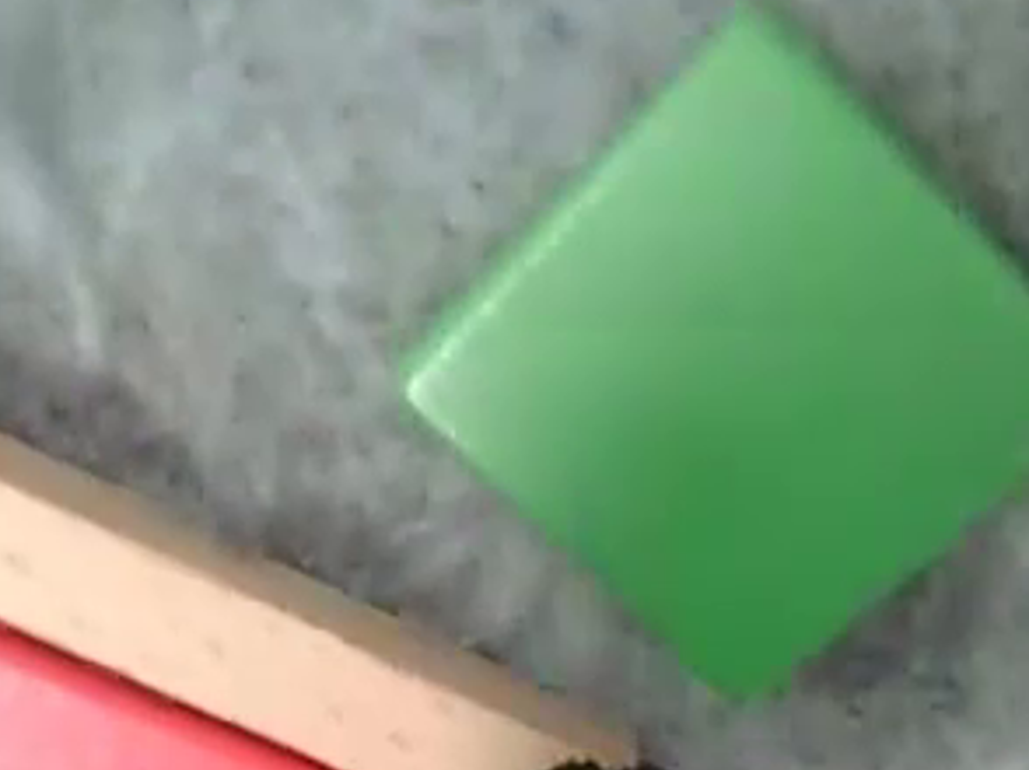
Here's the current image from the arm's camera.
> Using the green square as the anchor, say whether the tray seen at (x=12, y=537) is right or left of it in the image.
left
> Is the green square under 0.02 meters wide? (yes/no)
No.
